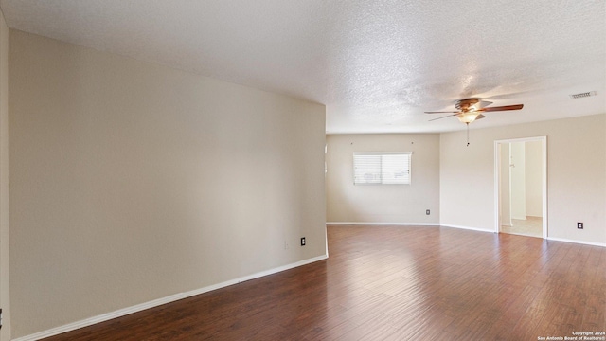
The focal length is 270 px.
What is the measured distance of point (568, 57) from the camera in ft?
8.09

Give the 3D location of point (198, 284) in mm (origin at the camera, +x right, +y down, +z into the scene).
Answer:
(-1154, 1258, 2975)

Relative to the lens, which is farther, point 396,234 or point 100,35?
point 396,234

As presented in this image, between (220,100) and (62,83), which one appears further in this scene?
(220,100)

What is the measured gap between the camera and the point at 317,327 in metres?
2.35

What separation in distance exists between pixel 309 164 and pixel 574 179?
17.0ft

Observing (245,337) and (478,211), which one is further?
(478,211)

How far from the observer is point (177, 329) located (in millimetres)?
2320

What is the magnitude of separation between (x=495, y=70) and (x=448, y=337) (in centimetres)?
259

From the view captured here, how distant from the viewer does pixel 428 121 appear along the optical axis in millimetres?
5562

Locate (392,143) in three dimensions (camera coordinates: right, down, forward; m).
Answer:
(2.40, -0.73, 7.25)

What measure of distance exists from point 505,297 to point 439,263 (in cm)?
114

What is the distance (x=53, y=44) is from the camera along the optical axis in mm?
2227

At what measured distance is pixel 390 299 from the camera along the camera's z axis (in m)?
2.85

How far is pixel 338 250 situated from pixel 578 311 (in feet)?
9.72

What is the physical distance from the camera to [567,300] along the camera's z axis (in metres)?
2.79

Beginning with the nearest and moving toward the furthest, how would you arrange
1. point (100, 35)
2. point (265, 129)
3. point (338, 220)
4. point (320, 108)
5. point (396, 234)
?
1. point (100, 35)
2. point (265, 129)
3. point (320, 108)
4. point (396, 234)
5. point (338, 220)

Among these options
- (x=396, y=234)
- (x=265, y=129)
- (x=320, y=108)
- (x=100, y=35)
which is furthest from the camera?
(x=396, y=234)

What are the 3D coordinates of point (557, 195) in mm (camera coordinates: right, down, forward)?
(5021, 496, 5328)

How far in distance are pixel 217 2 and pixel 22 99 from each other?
1758 millimetres

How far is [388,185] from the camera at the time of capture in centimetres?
727

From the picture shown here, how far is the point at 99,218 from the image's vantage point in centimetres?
241

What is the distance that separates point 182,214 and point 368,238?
397cm
